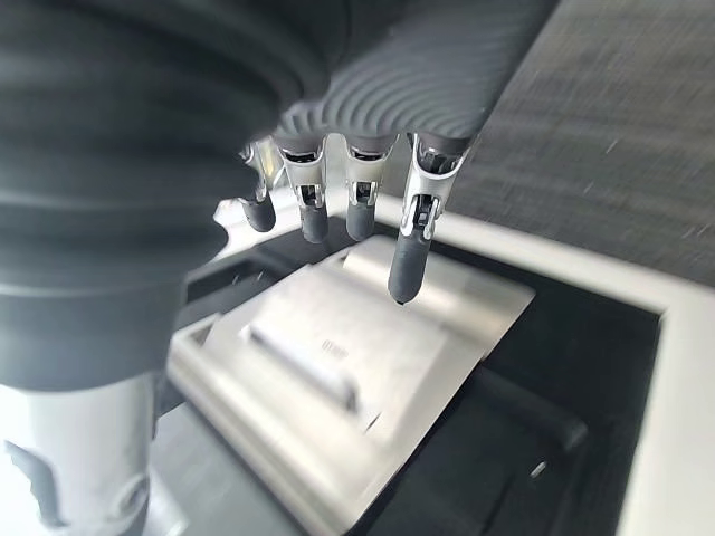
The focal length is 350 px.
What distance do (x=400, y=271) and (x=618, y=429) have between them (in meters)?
0.284

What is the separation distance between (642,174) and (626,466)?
0.468m

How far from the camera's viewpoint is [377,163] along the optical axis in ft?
0.456

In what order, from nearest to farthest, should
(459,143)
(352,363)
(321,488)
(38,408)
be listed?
(38,408) → (459,143) → (321,488) → (352,363)

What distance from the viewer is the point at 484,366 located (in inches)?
13.64

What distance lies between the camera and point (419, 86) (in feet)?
0.233

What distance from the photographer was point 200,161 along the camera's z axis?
0.050 metres

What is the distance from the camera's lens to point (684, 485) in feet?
0.844

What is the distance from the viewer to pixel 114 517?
2.86 inches

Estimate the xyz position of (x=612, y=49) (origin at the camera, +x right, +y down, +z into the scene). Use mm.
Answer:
(383, -340, 496)

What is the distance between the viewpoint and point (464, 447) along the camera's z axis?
0.295 meters

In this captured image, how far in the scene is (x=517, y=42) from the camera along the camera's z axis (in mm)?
61

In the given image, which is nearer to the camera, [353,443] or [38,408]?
[38,408]

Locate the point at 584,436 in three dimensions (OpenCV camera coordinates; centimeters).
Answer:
(19.6, 12.1, 28.7)

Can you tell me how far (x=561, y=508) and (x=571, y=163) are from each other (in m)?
0.537

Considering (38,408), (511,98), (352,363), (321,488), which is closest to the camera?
(38,408)

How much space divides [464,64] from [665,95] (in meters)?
0.632

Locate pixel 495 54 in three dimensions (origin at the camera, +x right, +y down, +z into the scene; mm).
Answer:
(27, -41, 62)

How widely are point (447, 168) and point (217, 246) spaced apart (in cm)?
7.4

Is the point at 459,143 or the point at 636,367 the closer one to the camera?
the point at 459,143

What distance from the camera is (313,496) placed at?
258 mm

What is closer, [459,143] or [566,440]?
[459,143]

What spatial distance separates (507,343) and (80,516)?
373 mm
